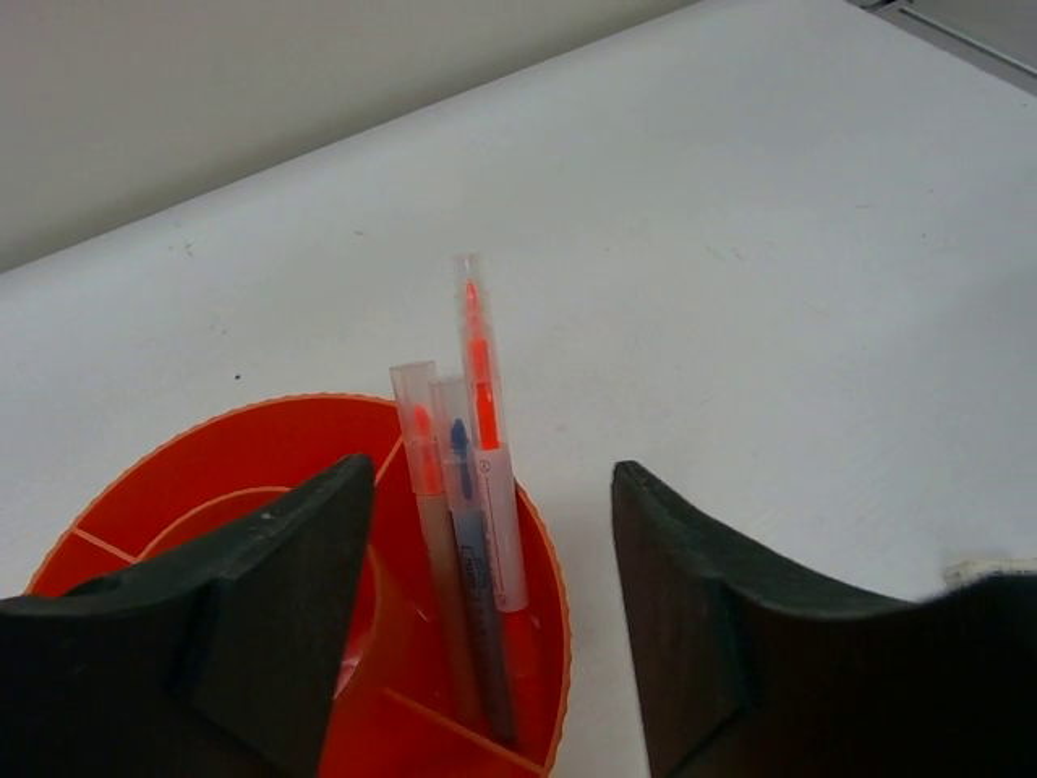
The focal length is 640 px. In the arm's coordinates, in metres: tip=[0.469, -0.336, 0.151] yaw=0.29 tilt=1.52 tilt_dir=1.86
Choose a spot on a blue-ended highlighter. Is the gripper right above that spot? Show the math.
Blue-ended highlighter: pixel (451, 420)
Where the gripper would land: (492, 515)
Offset right in the picture ~ -0.012 m
Offset up in the picture ~ 0.027 m
Picture right, in the arm's axes = (cos(yaw), sin(yaw)) = (cos(0.29), sin(0.29)) = (0.958, 0.286)
Picture up, in the arm's axes = (-sin(yaw), cos(yaw)) = (-0.286, 0.958)
Move = offset right * picture right + offset up * picture up = -0.012 * (0.958, 0.286) + 0.027 * (-0.286, 0.958) = (-0.019, 0.022) m
Goal = tip + move = (0.469, -0.336) + (-0.019, 0.022) = (0.450, -0.314) m
Length of the move = sqrt((-0.019)**2 + 0.022**2) = 0.029 m
Lined up (within 0.02 m)? 0.029 >= 0.02, so no
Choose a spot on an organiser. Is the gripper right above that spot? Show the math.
Organiser: pixel (394, 725)
Where the gripper would land: (492, 515)
Offset right in the picture ~ -0.025 m
Offset up in the picture ~ -0.047 m
Picture right, in the arm's axes = (cos(yaw), sin(yaw)) = (cos(0.29), sin(0.29)) = (0.958, 0.286)
Picture up, in the arm's axes = (-sin(yaw), cos(yaw)) = (-0.286, 0.958)
Move = offset right * picture right + offset up * picture up = -0.025 * (0.958, 0.286) + (-0.047) * (-0.286, 0.958) = (-0.011, -0.052) m
Goal = tip + move = (0.469, -0.336) + (-0.011, -0.052) = (0.458, -0.388) m
Length of the move = sqrt((-0.011)**2 + (-0.052)**2) = 0.053 m
Lined up (within 0.02 m)? 0.053 >= 0.02, so no
